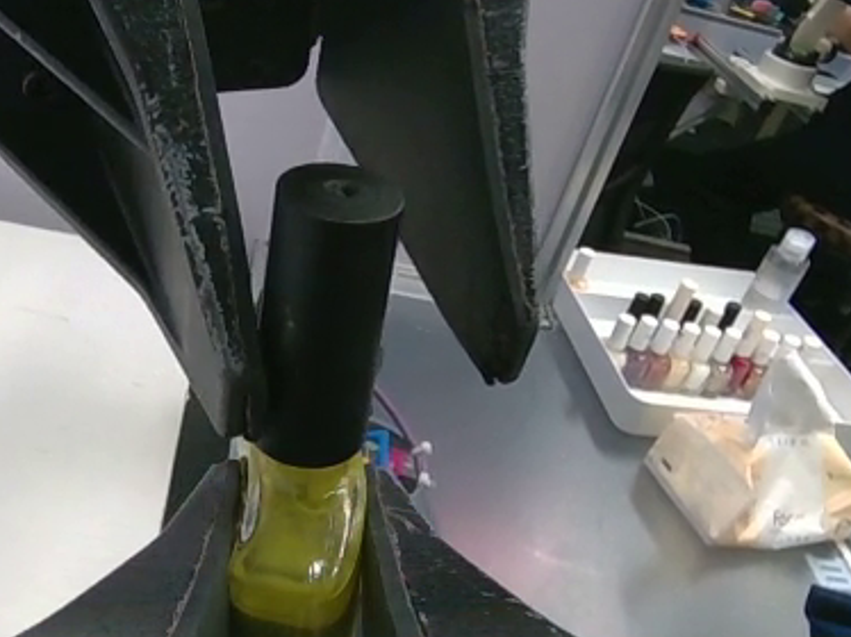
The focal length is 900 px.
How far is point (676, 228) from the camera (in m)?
2.288
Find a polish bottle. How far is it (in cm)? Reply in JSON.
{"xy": [638, 349], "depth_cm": 81.7}
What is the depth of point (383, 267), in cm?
10.1
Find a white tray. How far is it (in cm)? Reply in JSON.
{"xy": [588, 310], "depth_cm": 90.1}
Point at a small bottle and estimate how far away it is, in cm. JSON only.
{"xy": [786, 265], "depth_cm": 91.3}
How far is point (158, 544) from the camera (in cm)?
10.6
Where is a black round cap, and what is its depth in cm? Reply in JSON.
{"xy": [335, 217], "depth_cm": 9.5}
